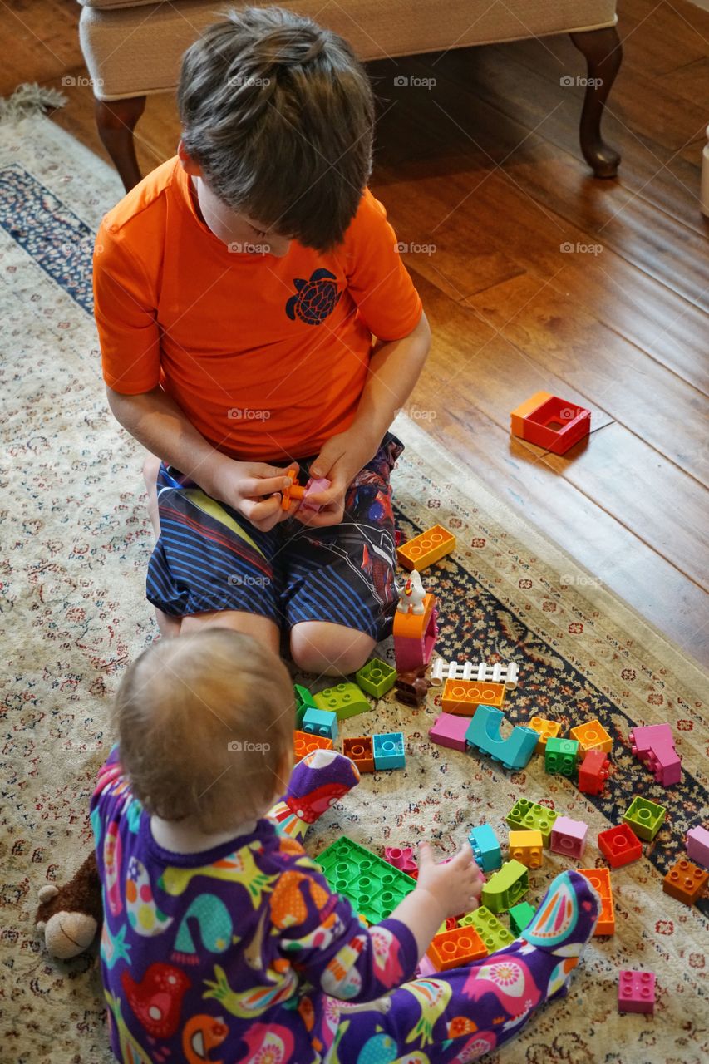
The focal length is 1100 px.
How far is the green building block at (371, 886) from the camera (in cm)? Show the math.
Edge pixels: (329, 845), (397, 906)
Actual size ≈ 9.0 cm
Size in pixels = √((397 - 329)² + (906 - 845)²) = 91 px
Depth = focal length · actual size / size in pixels = 1100 · 9.0 / 91 = 108.8 cm
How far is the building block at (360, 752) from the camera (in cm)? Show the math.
Edge pixels: (361, 736), (361, 773)
Actual size ≈ 4.1 cm
Size in pixels = 773 - 736 = 37 px
Depth = focal length · actual size / size in pixels = 1100 · 4.1 / 37 = 121.9 cm
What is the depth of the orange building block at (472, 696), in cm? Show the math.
Edge pixels: (441, 696), (504, 701)
Actual size ≈ 7.1 cm
Size in pixels = √((504 - 441)² + (701 - 696)²) = 63 px
Depth = focal length · actual size / size in pixels = 1100 · 7.1 / 63 = 124.0 cm
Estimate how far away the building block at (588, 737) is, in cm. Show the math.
Edge pixels: (570, 737), (611, 737)
Actual size ≈ 4.4 cm
Size in pixels = 611 - 570 = 41 px
Depth = focal length · actual size / size in pixels = 1100 · 4.4 / 41 = 118.0 cm
